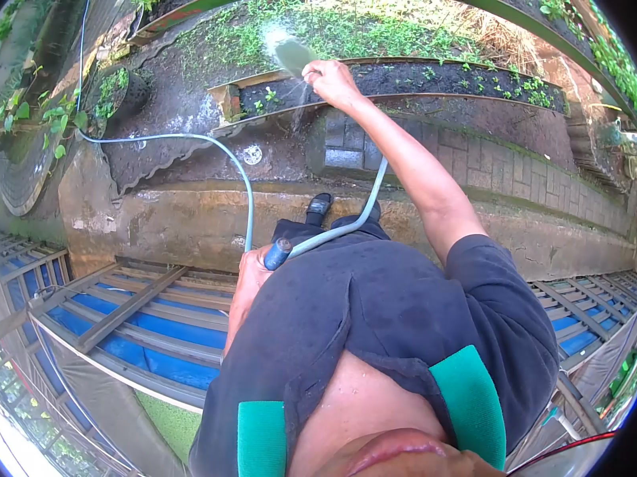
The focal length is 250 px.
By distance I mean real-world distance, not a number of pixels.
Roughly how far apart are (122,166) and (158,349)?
123.7 cm

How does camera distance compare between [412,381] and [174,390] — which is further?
[174,390]

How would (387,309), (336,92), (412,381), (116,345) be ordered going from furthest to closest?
1. (116,345)
2. (336,92)
3. (387,309)
4. (412,381)

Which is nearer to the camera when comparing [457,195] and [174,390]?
[457,195]

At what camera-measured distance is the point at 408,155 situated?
1.025ft

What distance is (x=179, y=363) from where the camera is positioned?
0.68 metres

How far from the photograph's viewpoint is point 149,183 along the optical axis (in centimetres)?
129.8

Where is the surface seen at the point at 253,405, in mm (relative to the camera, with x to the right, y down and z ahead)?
(-43, 118, 137)

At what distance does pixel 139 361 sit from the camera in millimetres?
619

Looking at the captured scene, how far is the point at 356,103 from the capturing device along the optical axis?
1.077ft

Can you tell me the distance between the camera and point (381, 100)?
47.42 inches

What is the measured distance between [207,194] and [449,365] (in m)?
1.41

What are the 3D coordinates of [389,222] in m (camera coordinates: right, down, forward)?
(0.390, -0.084, 1.294)

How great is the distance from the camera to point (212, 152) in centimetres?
128.8

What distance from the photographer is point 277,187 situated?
1.30 meters

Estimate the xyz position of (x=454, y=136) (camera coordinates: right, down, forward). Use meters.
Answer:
(0.821, -0.598, 1.204)

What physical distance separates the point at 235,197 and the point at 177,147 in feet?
1.56

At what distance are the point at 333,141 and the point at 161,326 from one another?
1.26 m

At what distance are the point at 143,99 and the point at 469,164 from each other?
6.554ft

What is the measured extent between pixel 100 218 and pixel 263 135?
1409mm

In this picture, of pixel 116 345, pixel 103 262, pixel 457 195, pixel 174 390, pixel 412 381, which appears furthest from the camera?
pixel 103 262

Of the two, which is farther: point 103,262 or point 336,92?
point 103,262

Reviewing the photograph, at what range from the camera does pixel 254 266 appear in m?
0.35
